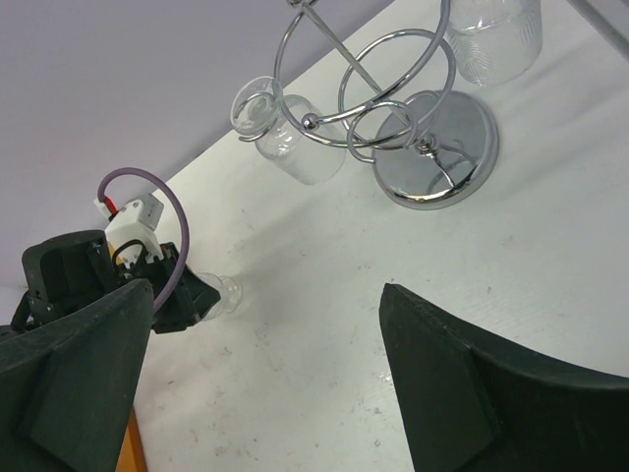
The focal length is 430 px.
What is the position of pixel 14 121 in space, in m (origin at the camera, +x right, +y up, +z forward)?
(-0.431, 0.165, 0.568)

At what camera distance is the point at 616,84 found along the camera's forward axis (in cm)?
45.4

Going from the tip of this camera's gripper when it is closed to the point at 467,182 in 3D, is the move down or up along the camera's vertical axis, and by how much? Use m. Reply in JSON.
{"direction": "up", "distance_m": 0.078}

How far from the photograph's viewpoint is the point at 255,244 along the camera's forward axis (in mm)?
642

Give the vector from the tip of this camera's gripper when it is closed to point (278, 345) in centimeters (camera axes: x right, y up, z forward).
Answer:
(-3.2, -13.1, 43.1)

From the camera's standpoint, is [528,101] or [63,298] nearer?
[63,298]

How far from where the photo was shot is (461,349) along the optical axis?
0.090m

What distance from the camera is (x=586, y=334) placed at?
416 millimetres

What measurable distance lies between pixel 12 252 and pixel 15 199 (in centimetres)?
18.3

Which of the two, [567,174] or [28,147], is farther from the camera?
[28,147]

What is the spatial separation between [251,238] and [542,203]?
382 mm

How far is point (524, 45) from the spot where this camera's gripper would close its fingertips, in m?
0.325

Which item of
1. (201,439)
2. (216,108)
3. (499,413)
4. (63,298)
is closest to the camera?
(499,413)

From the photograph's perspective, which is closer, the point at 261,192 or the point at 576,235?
the point at 576,235

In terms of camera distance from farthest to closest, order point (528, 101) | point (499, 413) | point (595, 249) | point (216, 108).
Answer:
point (216, 108) > point (528, 101) > point (595, 249) > point (499, 413)

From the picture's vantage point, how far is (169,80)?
0.609m

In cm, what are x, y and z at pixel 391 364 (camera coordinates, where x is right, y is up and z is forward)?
(2.4, -4.1, 13.8)

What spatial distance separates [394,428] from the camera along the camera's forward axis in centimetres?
47.9

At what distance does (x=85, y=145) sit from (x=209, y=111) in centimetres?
20.7

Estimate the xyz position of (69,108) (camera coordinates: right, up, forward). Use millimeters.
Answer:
(-357, 186, 586)

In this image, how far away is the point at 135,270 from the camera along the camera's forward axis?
0.438 meters

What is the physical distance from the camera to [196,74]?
618 mm

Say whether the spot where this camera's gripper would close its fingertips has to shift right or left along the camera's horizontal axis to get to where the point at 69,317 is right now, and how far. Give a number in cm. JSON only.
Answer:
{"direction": "left", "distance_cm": 4.2}

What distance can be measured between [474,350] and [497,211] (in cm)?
42.9

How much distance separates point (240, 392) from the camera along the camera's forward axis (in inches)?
23.30

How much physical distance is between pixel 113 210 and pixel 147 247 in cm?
6.3

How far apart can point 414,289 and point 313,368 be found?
16.3cm
